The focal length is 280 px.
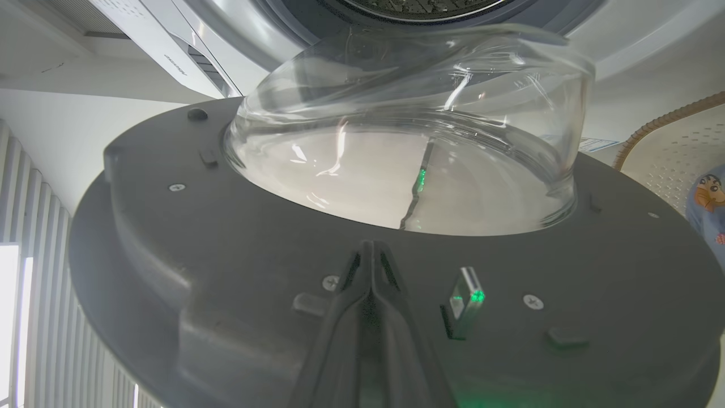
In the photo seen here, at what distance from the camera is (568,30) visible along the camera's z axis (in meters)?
0.265

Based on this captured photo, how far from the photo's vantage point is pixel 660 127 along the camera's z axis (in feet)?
1.086

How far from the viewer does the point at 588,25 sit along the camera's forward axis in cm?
26.2

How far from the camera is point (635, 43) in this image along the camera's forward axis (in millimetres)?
263
